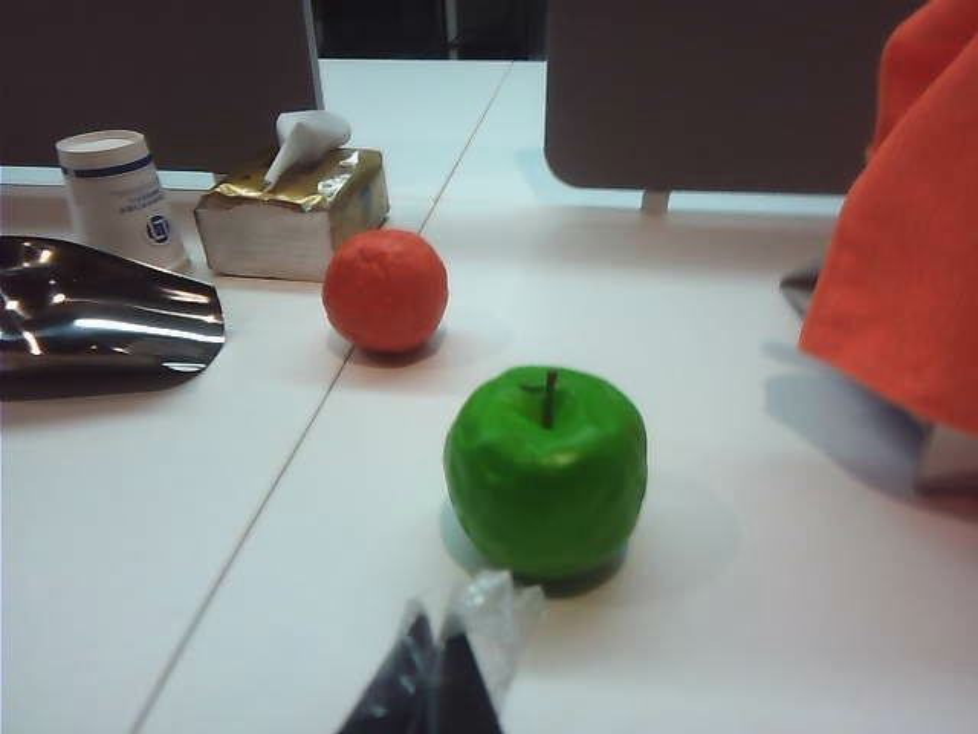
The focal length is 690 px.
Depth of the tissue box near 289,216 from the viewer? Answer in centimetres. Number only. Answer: 48.2
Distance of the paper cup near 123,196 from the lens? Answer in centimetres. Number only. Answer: 46.2
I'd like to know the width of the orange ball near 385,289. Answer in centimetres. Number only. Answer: 7.1
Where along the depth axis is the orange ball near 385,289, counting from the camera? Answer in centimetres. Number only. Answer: 38.1
